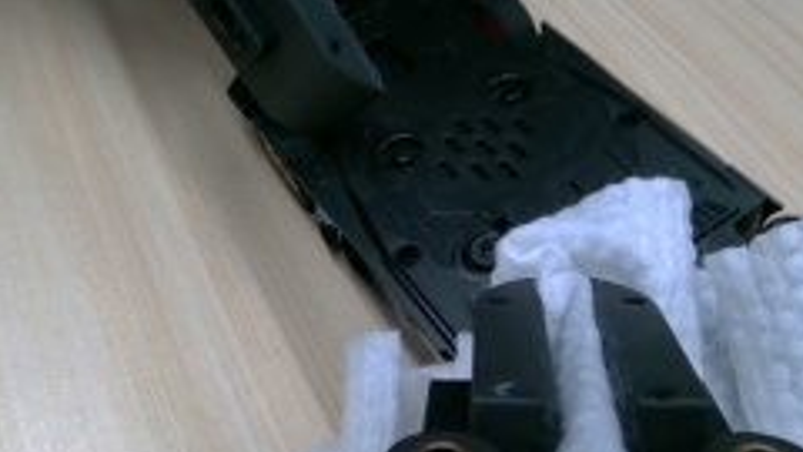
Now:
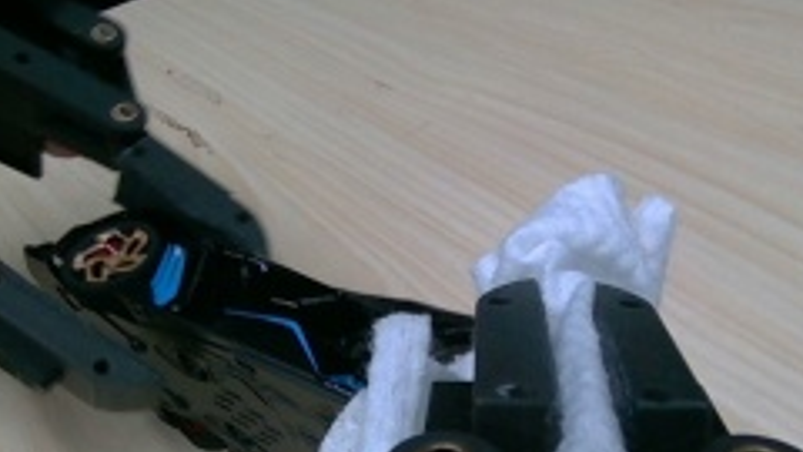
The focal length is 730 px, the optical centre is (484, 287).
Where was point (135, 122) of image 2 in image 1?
moved
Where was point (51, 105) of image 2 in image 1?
moved
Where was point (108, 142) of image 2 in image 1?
moved
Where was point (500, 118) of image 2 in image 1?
out of view
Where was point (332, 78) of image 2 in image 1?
out of view
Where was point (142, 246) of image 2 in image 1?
moved
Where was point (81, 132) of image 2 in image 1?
moved
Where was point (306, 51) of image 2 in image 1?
out of view
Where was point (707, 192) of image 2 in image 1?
out of view
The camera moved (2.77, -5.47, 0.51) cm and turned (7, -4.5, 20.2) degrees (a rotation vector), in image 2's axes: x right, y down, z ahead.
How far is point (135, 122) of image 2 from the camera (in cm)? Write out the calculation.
In image 1: it moved, so can't triangulate
Depth ≈ 16.8 cm
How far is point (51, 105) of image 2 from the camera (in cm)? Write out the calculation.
In image 1: it moved, so can't triangulate
Depth ≈ 16.4 cm
